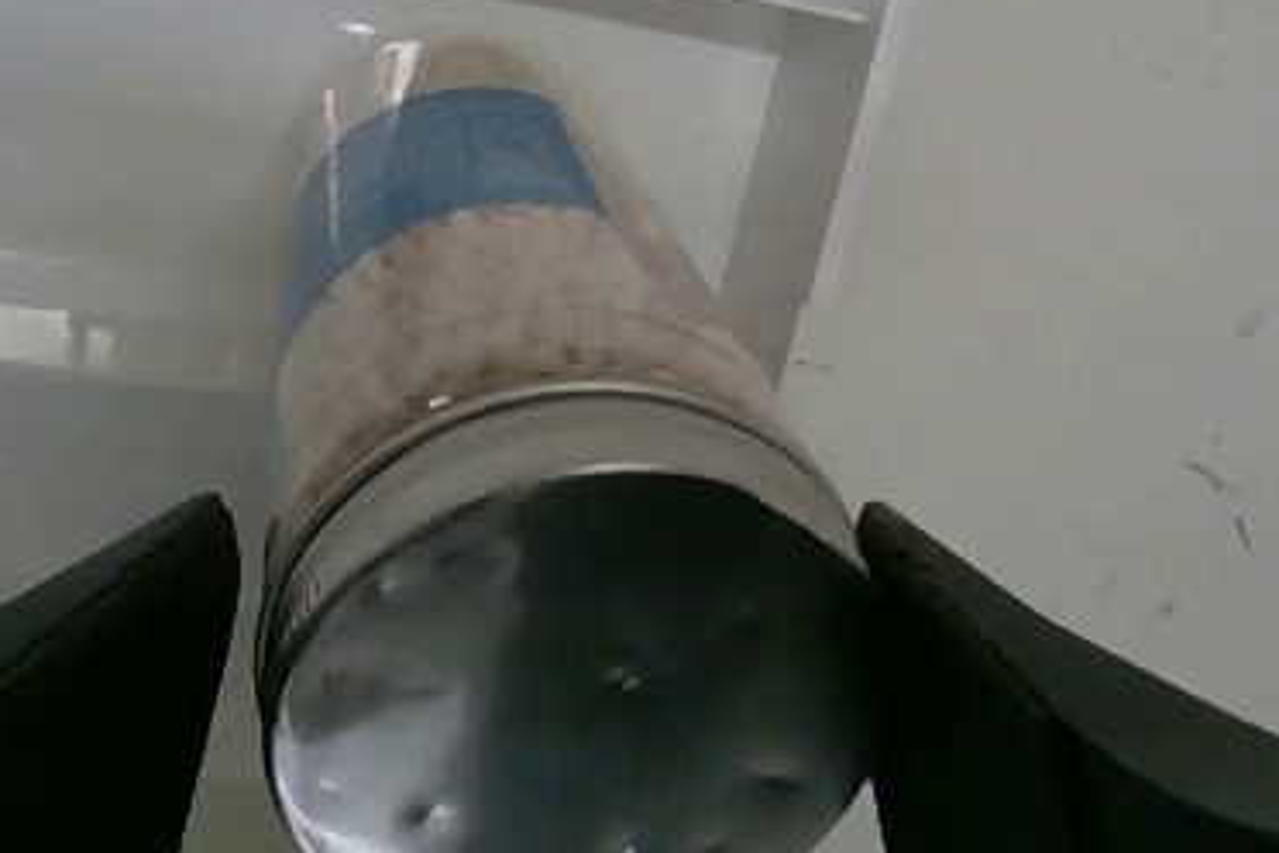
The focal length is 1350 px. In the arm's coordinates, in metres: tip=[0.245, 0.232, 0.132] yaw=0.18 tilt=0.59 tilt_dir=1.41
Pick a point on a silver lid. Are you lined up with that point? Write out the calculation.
Silver lid: at (562, 665)
Spot straight below the gripper: (538, 535)
Error right in the picture ~ -0.004 m
Error up in the picture ~ 0.005 m (as if seen from straight overhead; perspective puts the point's pixel below the landing spot)
Picture right, in the arm's axes = (cos(yaw), sin(yaw)) = (cos(0.18), sin(0.18)) = (0.984, 0.179)
Picture up, in the arm's axes = (-sin(yaw), cos(yaw)) = (-0.179, 0.984)
Move = error right * picture right + error up * picture up = -0.004 * (0.984, 0.179) + 0.005 * (-0.179, 0.984) = (-0.005, 0.004) m
New position = tip + move = (0.245, 0.232) + (-0.005, 0.004) = (0.240, 0.236) m
Distance to move = sqrt((-0.005)**2 + 0.004**2) = 0.006 m
Lined up (within 0.02 m)? 0.006 < 0.02, so yes
